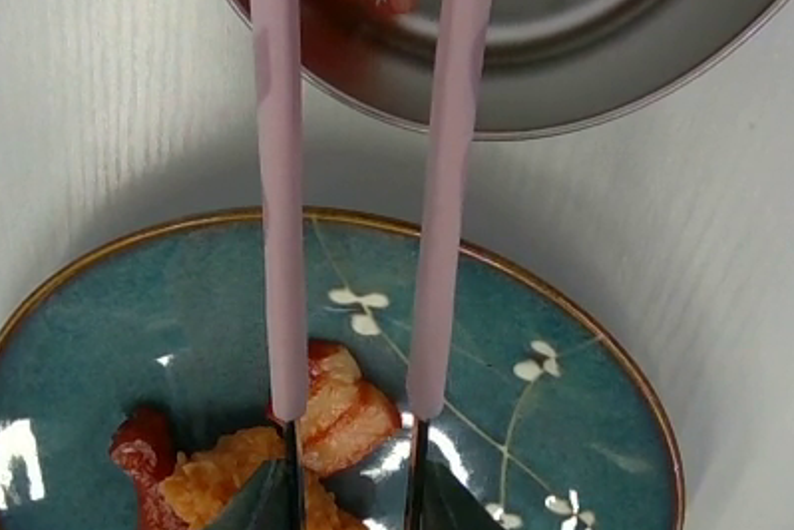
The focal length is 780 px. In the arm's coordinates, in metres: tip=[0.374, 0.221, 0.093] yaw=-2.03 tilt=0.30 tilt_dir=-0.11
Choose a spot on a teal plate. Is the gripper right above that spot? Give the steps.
Teal plate: pixel (556, 485)
Where the gripper would land: (384, 306)
Error right in the image ≈ 0.053 m
Error up in the image ≈ -0.062 m
Image right, in the arm's axes = (cos(yaw), sin(yaw)) = (cos(-2.03), sin(-2.03)) = (-0.443, -0.896)
Image up, in the arm's axes = (-sin(yaw), cos(yaw)) = (0.896, -0.443)
Move = error right × image right + error up × image up = 0.053 × (-0.443, -0.896) + (-0.062) × (0.896, -0.443) = (-0.079, -0.020) m
Target = tip + move = (0.374, 0.221) + (-0.079, -0.020) = (0.295, 0.201) m
Length of the move = √((-0.079)² + (-0.020)²) = 0.081 m
Lined up (within 0.02 m)? 0.081 ≥ 0.02, so no
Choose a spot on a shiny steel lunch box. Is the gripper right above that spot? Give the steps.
Shiny steel lunch box: pixel (615, 46)
Where the gripper would land: (384, 306)
Error right in the image ≈ 0.046 m
Error up in the image ≈ 0.069 m
Image right, in the arm's axes = (cos(yaw), sin(yaw)) = (cos(-2.03), sin(-2.03)) = (-0.443, -0.896)
Image up, in the arm's axes = (-sin(yaw), cos(yaw)) = (0.896, -0.443)
Move = error right × image right + error up × image up = 0.046 × (-0.443, -0.896) + 0.069 × (0.896, -0.443) = (0.041, -0.072) m
Target = tip + move = (0.374, 0.221) + (0.041, -0.072) = (0.415, 0.149) m
Length of the move = √(0.041² + (-0.072)²) = 0.083 m
Lined up (within 0.02 m)? 0.083 ≥ 0.02, so no
